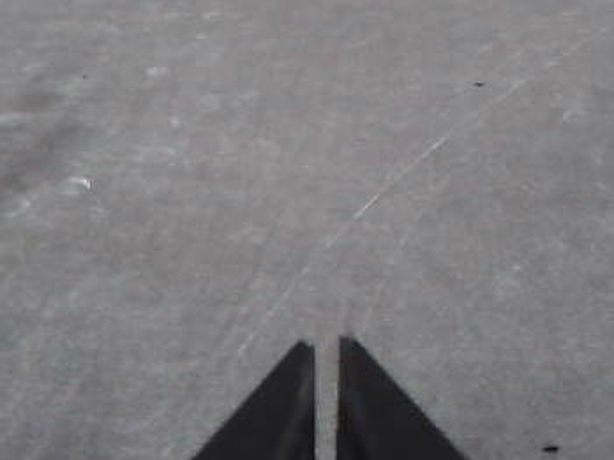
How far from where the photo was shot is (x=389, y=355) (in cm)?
28.3

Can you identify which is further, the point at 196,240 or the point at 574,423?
the point at 196,240

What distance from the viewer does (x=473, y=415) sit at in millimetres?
261

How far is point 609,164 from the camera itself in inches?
14.82

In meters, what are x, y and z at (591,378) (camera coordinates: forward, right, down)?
(0.273, 0.097, 0.050)

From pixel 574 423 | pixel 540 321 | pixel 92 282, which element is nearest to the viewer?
pixel 574 423

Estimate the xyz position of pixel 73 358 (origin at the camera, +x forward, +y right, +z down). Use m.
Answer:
(0.283, -0.081, 0.045)

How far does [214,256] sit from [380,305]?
7.2cm

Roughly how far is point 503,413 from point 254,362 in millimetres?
85

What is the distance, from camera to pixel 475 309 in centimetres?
30.0

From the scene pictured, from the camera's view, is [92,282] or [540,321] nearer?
[540,321]

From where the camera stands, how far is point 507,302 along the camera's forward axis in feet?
0.994

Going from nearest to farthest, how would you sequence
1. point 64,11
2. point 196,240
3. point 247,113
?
point 196,240 < point 247,113 < point 64,11

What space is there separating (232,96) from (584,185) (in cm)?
19.1

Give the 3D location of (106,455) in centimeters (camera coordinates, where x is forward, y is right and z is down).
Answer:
(25.2, -6.1, 6.9)

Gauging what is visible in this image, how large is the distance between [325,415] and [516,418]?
0.061 metres

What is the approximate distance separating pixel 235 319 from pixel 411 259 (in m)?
0.076

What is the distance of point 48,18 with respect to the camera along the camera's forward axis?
52.1 cm

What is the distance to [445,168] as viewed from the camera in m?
0.375

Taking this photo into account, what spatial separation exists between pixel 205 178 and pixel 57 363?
0.393 ft

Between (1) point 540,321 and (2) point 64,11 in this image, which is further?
(2) point 64,11

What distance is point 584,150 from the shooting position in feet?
1.264

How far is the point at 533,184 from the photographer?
36.4 cm
